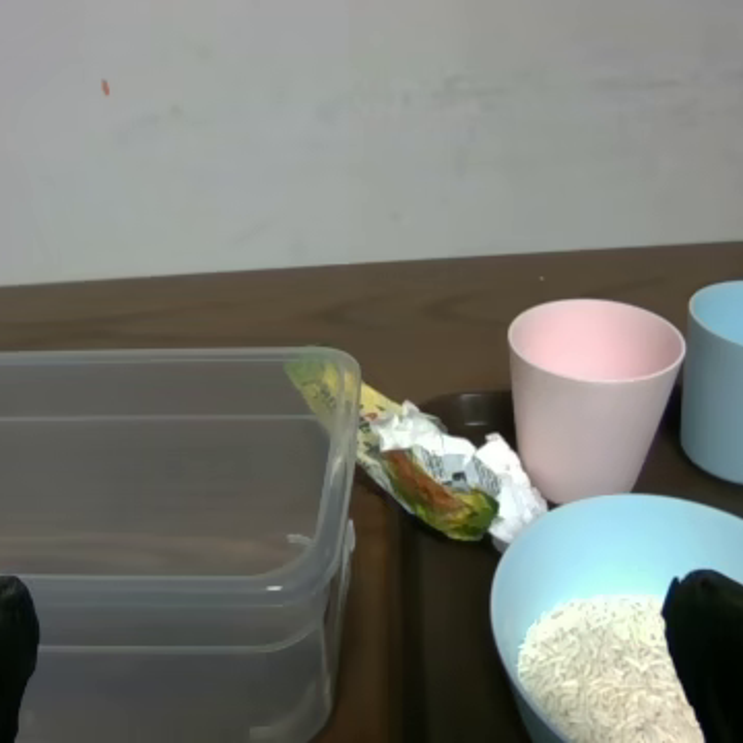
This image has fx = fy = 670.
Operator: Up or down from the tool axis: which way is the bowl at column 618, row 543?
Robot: Move the gripper down.
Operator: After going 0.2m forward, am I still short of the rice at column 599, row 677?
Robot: Nope.
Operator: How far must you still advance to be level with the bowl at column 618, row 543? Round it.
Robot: 0.14m forward.
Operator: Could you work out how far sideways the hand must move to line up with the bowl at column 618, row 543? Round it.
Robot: Close to 0.11m to the right.
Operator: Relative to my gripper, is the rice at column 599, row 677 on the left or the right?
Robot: Looks like right.
